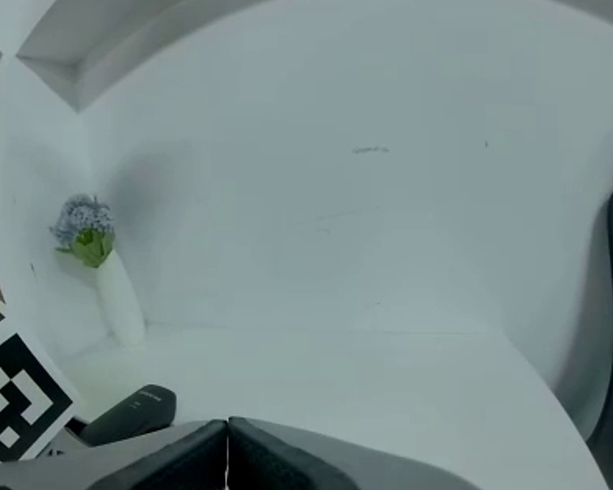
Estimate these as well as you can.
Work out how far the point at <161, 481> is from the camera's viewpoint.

~1.5 in

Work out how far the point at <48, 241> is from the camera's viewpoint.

~11.8 in

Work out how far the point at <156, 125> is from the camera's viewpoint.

~15.0 in

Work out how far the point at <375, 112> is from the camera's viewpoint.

~13.5 in

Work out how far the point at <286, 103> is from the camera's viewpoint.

~14.0 in

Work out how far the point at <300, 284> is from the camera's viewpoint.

~15.6 in

